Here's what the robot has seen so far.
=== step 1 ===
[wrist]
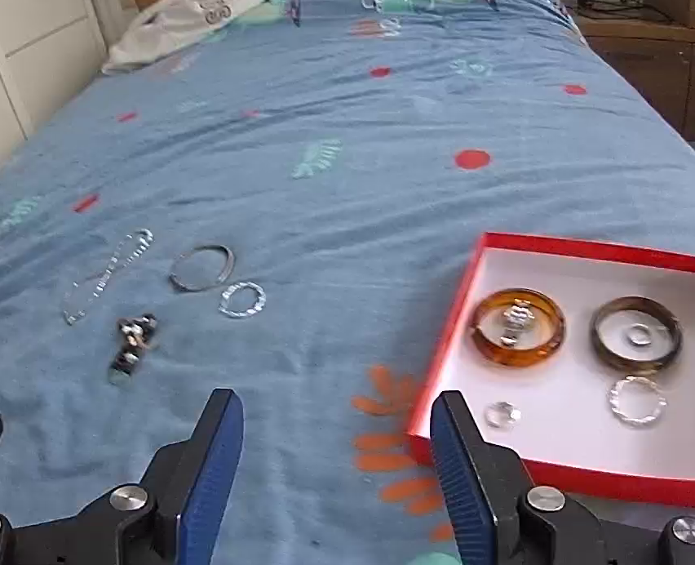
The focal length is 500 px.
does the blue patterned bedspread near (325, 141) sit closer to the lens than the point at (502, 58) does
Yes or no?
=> Yes
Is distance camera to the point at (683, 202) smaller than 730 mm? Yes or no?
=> Yes
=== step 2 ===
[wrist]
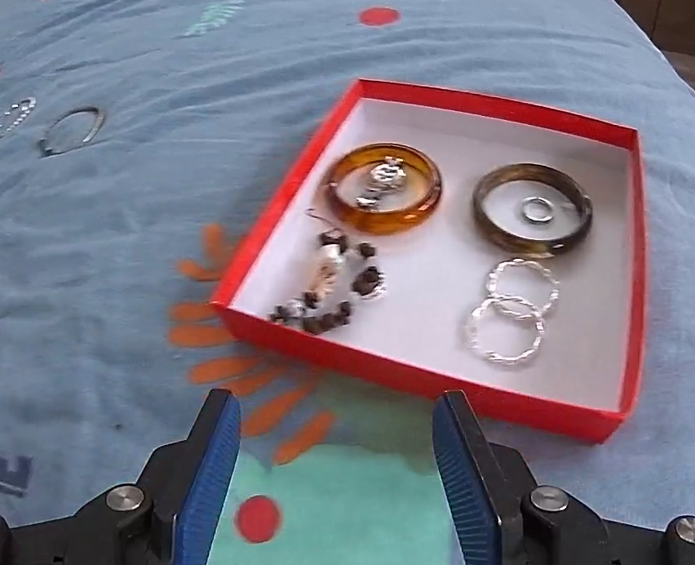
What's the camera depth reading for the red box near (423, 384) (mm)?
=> 224 mm
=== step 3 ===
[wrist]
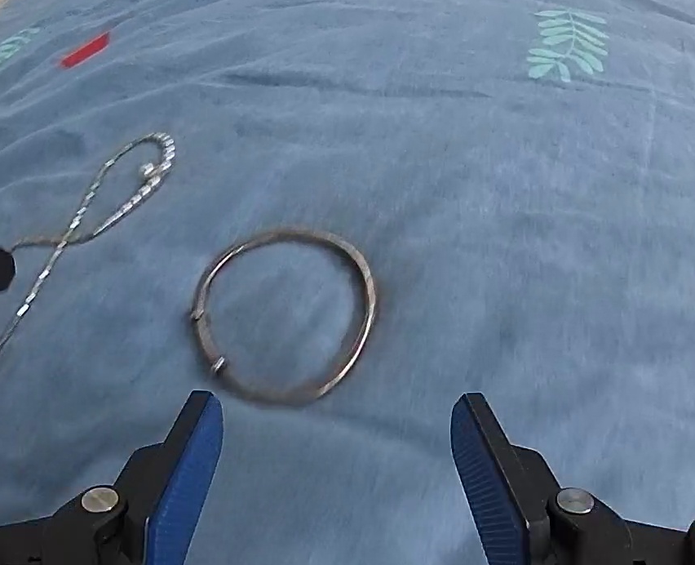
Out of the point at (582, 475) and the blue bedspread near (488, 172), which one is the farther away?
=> The blue bedspread near (488, 172)
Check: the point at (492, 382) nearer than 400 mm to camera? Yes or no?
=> Yes
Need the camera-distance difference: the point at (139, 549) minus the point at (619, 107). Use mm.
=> -157 mm
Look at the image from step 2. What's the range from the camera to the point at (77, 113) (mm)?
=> 434 mm
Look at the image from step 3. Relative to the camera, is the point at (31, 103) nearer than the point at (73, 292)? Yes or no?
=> No
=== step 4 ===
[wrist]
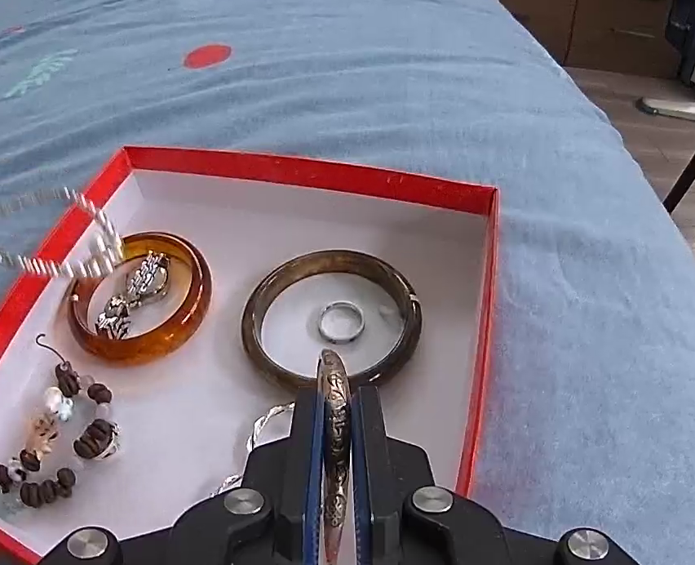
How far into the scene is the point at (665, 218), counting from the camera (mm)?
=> 285 mm
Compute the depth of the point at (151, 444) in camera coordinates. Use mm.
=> 187 mm
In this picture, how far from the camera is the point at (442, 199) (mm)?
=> 228 mm
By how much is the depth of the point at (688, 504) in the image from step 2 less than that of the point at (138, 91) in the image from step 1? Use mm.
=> 940 mm
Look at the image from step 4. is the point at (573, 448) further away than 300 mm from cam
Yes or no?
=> No
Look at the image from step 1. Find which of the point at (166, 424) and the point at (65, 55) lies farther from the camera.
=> The point at (65, 55)
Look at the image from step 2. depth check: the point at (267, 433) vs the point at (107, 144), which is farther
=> The point at (107, 144)
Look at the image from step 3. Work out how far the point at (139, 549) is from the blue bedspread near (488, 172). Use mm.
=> 188 mm
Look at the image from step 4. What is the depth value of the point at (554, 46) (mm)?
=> 1390 mm
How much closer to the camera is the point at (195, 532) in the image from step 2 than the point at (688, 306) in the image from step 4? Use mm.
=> 149 mm
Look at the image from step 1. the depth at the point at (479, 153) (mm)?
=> 593 mm
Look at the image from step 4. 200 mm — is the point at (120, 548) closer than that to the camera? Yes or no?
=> Yes
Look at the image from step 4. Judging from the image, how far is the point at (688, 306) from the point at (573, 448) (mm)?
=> 119 mm
